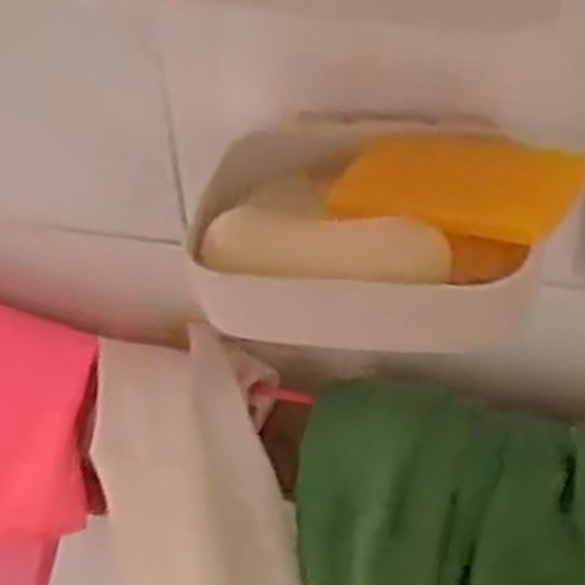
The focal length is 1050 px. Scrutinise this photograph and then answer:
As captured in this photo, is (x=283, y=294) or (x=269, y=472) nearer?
(x=283, y=294)

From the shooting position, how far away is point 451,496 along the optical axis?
43.9 centimetres

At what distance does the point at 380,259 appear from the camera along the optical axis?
34.9 centimetres

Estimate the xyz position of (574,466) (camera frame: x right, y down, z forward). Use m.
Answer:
(0.119, 0.073, 0.434)

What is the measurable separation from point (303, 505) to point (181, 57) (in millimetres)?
205

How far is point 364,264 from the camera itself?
350 millimetres

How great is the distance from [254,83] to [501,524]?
21.2 cm

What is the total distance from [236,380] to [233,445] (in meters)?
0.029

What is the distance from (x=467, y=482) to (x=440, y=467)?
0.050 feet

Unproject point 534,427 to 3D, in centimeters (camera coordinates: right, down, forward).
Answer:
(10.1, 5.6, 43.1)

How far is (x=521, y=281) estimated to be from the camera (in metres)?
0.346

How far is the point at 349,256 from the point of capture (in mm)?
353

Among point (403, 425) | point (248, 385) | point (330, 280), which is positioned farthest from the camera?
point (248, 385)

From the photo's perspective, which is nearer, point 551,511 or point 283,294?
point 283,294

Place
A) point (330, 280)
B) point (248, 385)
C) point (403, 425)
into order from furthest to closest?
point (248, 385), point (403, 425), point (330, 280)

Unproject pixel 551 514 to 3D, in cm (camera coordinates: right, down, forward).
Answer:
(11.1, 9.5, 44.2)

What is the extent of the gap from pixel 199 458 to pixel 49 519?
0.092 metres

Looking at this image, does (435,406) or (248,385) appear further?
(248,385)

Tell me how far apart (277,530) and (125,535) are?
7.1 cm

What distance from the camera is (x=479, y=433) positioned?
16.92 inches

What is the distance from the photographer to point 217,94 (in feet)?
1.388

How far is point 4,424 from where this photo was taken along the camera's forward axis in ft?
1.582

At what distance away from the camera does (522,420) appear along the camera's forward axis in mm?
430
